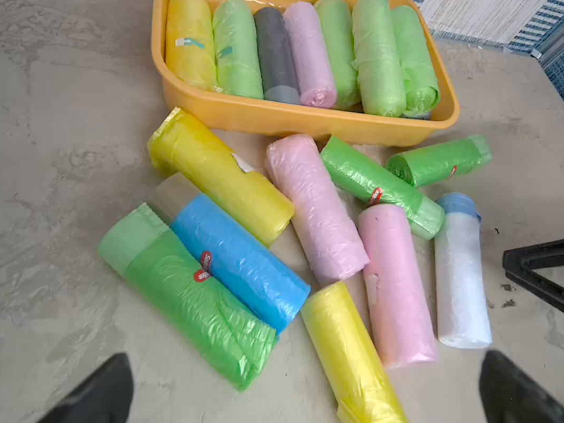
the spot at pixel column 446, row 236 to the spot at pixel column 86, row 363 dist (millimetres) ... 333
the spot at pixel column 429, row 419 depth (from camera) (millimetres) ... 324
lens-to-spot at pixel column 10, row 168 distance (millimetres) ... 307
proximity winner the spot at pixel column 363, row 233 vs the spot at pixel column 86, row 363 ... spot at pixel column 86, row 363
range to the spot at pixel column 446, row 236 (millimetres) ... 371
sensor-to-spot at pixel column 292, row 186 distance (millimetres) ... 335
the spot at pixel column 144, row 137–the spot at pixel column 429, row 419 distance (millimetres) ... 355
